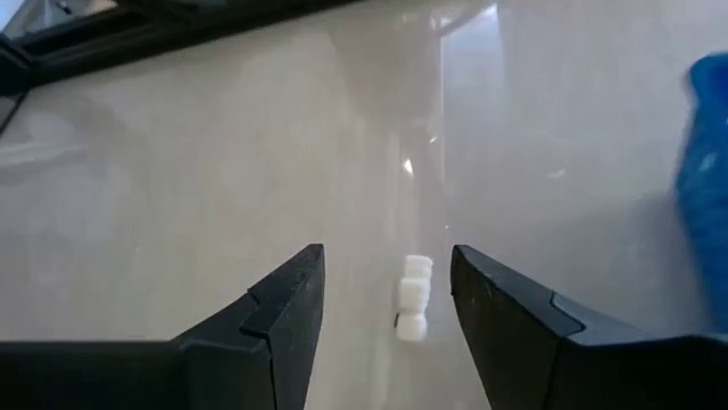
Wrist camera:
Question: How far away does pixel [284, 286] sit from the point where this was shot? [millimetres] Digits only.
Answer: 77

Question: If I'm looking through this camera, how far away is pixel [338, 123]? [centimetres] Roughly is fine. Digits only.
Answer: 23

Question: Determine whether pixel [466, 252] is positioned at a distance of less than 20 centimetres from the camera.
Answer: Yes.

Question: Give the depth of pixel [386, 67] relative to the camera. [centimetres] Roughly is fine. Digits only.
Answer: 24

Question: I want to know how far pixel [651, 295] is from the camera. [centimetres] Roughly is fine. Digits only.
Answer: 14

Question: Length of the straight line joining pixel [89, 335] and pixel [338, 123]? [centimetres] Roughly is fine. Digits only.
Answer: 19

